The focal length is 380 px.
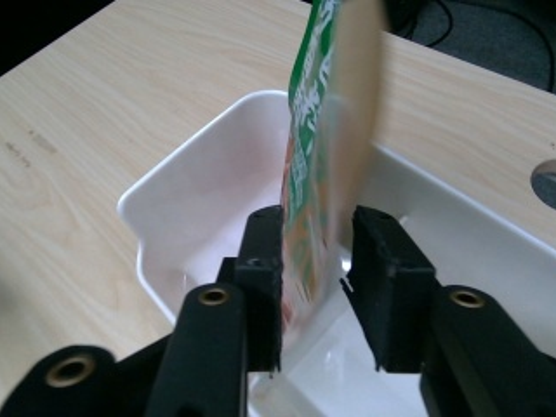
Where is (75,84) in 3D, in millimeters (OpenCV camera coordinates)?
(-224, -138, 417)

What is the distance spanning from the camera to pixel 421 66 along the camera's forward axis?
35.5 centimetres

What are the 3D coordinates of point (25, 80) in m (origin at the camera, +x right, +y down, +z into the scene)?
(-0.291, -0.147, 0.433)

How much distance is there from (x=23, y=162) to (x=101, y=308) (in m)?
0.189

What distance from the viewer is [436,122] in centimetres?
32.1

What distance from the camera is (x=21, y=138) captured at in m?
0.386

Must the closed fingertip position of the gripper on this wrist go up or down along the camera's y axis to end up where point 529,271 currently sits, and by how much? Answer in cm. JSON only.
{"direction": "down", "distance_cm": 2.7}

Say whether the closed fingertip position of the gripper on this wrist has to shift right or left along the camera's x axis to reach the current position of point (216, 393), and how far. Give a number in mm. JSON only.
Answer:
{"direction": "left", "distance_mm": 18}

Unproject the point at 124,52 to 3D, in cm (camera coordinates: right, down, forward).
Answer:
(-17.7, -17.9, 43.3)

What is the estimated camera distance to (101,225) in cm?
31.8

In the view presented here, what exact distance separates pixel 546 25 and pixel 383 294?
5.300 ft

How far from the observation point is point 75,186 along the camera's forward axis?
34.3cm

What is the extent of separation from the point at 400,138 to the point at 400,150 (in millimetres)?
13

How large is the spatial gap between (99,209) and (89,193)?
0.022 meters

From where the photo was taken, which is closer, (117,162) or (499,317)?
(499,317)

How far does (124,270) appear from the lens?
293 millimetres

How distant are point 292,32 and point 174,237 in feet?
0.893

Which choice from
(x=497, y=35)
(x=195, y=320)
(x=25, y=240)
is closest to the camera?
(x=195, y=320)

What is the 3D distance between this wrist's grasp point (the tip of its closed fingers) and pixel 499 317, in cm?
5.8

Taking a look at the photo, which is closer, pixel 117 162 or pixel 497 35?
pixel 117 162

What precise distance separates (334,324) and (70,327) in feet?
0.630

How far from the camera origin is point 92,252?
0.306 metres

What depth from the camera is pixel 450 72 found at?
34.6 centimetres

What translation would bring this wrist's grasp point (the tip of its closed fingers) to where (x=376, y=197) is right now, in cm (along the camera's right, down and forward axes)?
(5.4, -1.4, 13.3)

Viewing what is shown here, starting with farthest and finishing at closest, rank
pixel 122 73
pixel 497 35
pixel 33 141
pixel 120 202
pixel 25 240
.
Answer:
pixel 497 35 → pixel 122 73 → pixel 33 141 → pixel 25 240 → pixel 120 202

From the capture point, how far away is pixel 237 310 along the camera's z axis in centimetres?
6.5

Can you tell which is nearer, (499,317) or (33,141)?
(499,317)
